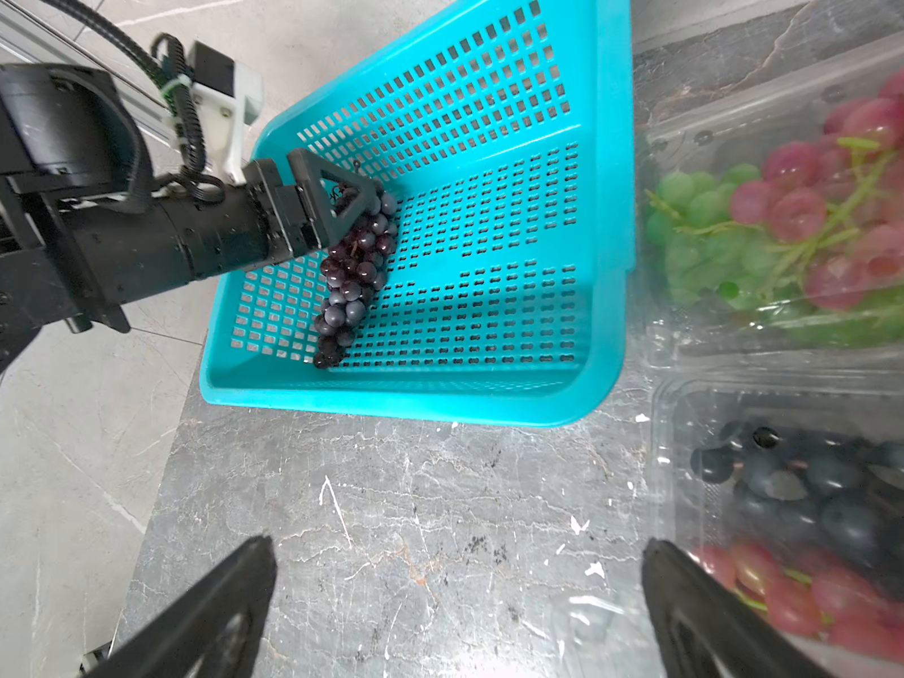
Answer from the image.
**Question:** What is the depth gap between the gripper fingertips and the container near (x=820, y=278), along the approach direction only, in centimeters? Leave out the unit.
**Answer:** 9

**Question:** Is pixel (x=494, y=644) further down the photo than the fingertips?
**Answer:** yes

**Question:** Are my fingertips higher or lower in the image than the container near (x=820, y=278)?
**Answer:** lower

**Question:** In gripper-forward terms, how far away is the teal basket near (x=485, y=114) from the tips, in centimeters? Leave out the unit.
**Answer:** 29

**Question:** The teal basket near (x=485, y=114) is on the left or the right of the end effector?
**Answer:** right

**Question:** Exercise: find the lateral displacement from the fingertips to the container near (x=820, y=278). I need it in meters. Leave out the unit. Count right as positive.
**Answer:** 0.14

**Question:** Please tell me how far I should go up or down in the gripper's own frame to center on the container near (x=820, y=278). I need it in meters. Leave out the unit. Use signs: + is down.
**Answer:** -0.04

